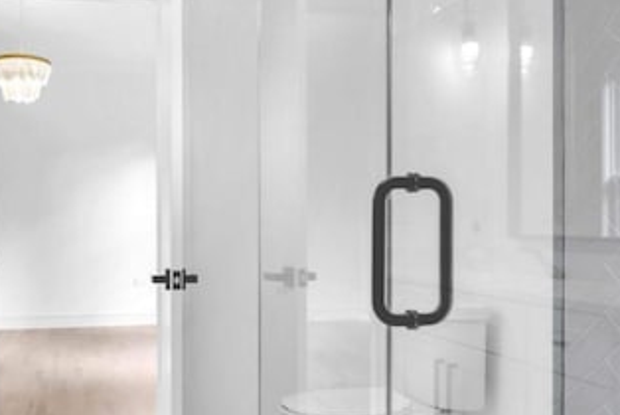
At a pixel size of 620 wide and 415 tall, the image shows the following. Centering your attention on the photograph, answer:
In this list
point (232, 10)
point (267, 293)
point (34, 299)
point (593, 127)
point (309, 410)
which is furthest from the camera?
point (34, 299)

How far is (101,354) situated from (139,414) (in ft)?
5.10

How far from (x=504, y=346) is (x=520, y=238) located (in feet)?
0.71

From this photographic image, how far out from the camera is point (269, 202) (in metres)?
1.87

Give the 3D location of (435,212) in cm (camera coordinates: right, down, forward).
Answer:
(23, 1, 126)

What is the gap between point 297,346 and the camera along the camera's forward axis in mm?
1632

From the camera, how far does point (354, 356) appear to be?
4.54 ft

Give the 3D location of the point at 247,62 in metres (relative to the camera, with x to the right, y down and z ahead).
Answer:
(-0.27, -0.60, 2.65)

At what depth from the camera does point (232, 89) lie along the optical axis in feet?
8.63

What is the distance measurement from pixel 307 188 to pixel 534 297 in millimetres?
540

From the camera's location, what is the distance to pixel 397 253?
4.21ft

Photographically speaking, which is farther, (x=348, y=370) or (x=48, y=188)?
(x=48, y=188)

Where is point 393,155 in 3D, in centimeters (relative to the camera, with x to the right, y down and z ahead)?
(15, -10, 127)

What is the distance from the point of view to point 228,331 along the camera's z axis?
260 cm

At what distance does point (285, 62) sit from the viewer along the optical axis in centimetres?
170

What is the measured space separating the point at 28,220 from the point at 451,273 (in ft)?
17.5

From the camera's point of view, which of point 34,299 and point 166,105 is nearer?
point 166,105

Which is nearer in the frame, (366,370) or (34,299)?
(366,370)

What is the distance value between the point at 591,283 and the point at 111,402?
3000mm

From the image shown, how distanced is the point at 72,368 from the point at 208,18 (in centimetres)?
284

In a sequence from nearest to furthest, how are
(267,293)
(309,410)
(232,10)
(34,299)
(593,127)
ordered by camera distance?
(593,127), (309,410), (267,293), (232,10), (34,299)

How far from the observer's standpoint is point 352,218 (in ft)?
4.56

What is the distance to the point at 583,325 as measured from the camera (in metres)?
1.27
